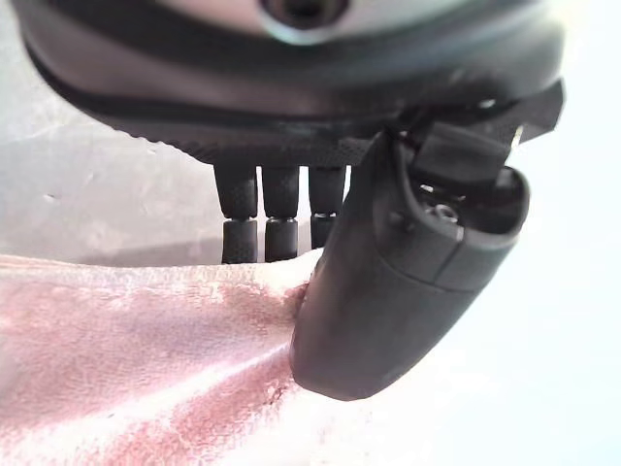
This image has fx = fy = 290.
From where this photo was taken, how far away is point (110, 420) (mm)? Roughly is fine. Spell it out.
one hundred twenty-four millimetres

how far away is point (186, 177) from the camera in this shot
Answer in mm. Roughly is fine. Spell it out.
two hundred twenty-one millimetres

Can you estimate how far point (406, 356) is from point (81, 211) (mm)? Roughly is fine. Spell it out.
two hundred thirty-nine millimetres

